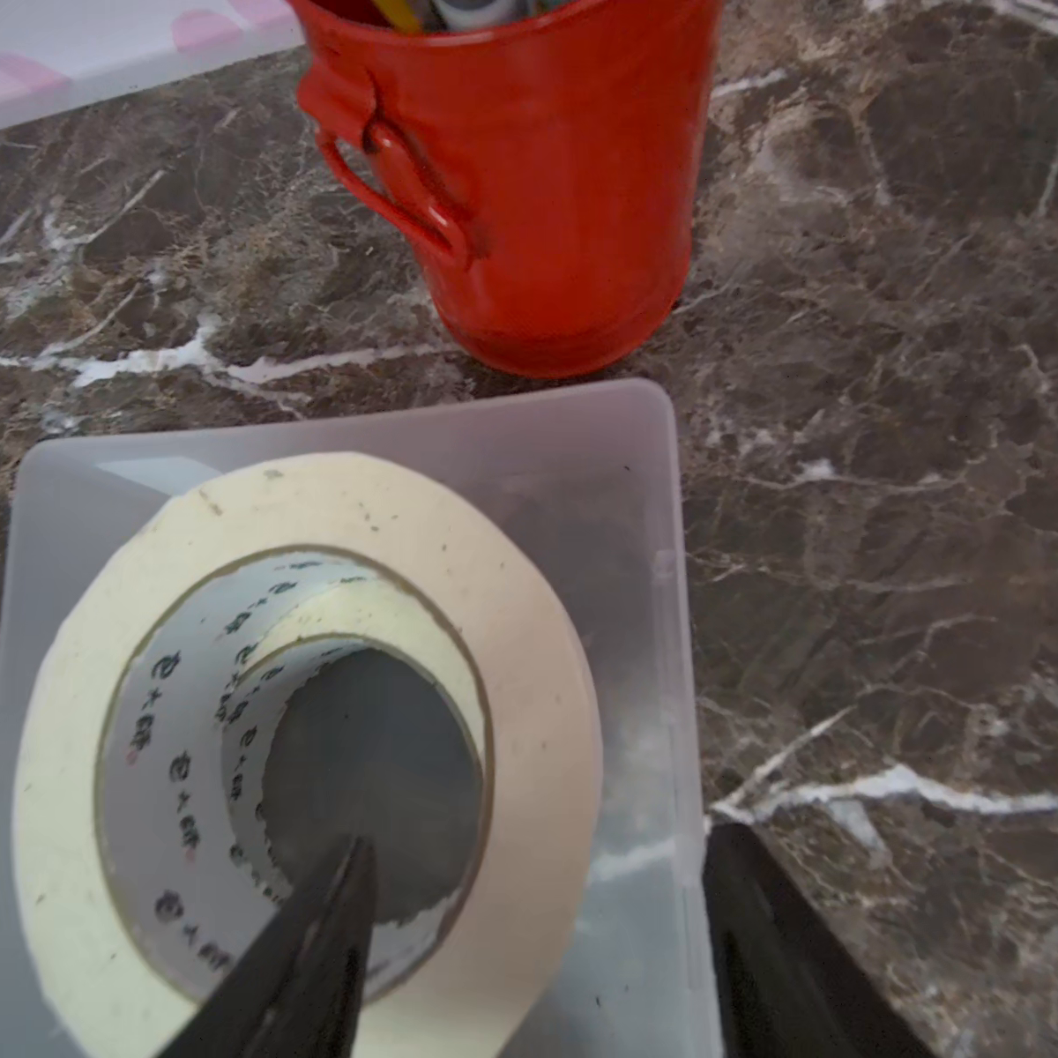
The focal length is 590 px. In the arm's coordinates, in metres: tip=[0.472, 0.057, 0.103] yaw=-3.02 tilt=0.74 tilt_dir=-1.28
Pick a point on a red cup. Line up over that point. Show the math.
Red cup: pixel (525, 130)
Spot straight below the gripper: (536, 857)
Gap right in the picture ≈ 0.001 m
Gap up in the picture ≈ 0.120 m
Picture right, in the arm's axes = (cos(yaw), sin(yaw)) = (cos(-3.02), sin(-3.02)) = (-0.993, -0.121)
Picture up, in the arm's axes = (-sin(yaw), cos(yaw)) = (0.121, -0.993)
Move = gap right × picture right + gap up × picture up = 0.001 × (-0.993, -0.121) + 0.120 × (0.121, -0.993) = (0.014, -0.119) m
Target = tip + move = (0.472, 0.057) + (0.014, -0.119) = (0.486, -0.062) m
Length of the move = √(0.014² + (-0.119)²) = 0.120 m
Lined up to begin with (within 0.02 m)? 0.120 ≥ 0.02, so no
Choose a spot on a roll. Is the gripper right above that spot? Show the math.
Roll: pixel (307, 560)
Spot straight below the gripper: (536, 857)
Gap right in the picture ≈ -0.050 m
Gap up in the picture ≈ 0.050 m
Picture right, in the arm's axes = (cos(yaw), sin(yaw)) = (cos(-3.02), sin(-3.02)) = (-0.993, -0.121)
Picture up, in the arm's axes = (-sin(yaw), cos(yaw)) = (0.121, -0.993)
Move = gap right × picture right + gap up × picture up = -0.050 × (-0.993, -0.121) + 0.050 × (0.121, -0.993) = (0.056, -0.044) m
Target = tip + move = (0.472, 0.057) + (0.056, -0.044) = (0.528, 0.013) m
Length of the move = √(0.056² + (-0.044)²) = 0.071 m
Lined up (within 0.02 m)? 0.071 ≥ 0.02, so no
